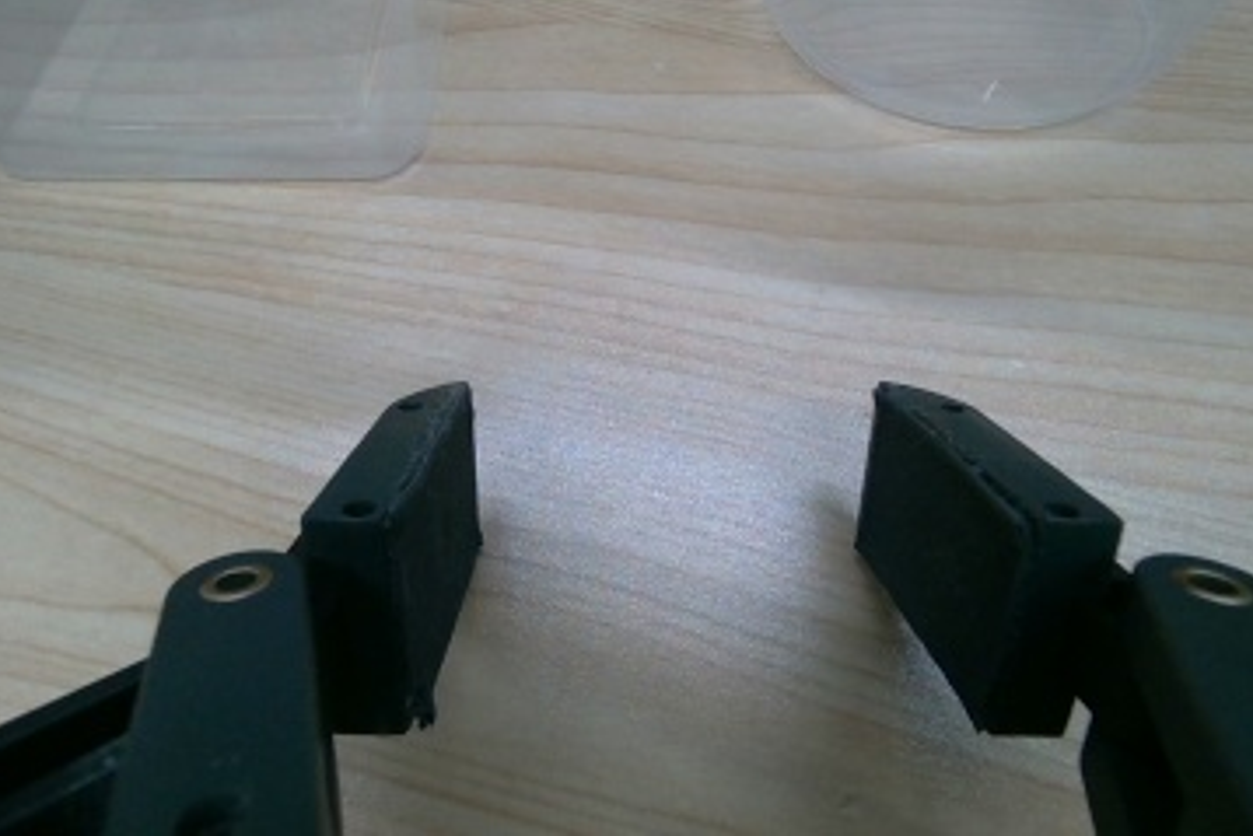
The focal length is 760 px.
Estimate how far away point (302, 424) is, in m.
0.117
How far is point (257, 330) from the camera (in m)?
0.126
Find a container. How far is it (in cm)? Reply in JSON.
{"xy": [967, 61], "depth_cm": 15.8}
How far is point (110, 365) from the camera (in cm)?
12.2
